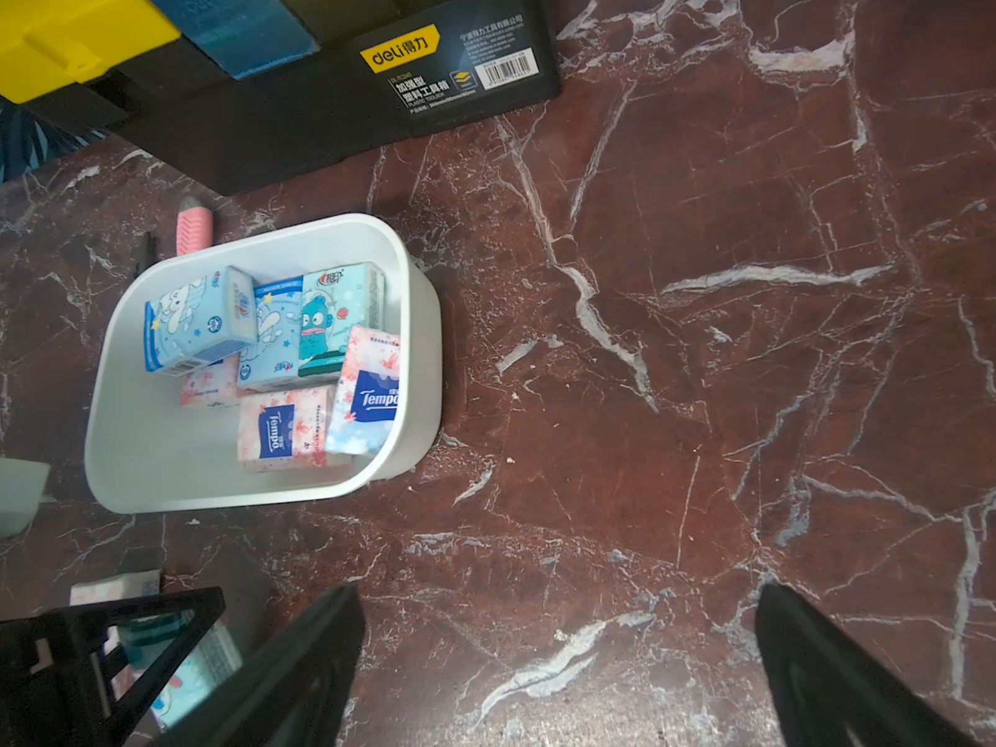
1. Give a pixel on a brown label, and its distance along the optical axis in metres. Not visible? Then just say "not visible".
not visible
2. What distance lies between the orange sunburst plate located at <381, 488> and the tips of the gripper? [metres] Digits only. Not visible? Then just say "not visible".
not visible
3. Is the pink pack located at <282, 431> positioned to the left or right of the gripper in this frame? Not visible? Then just say "not visible".
left
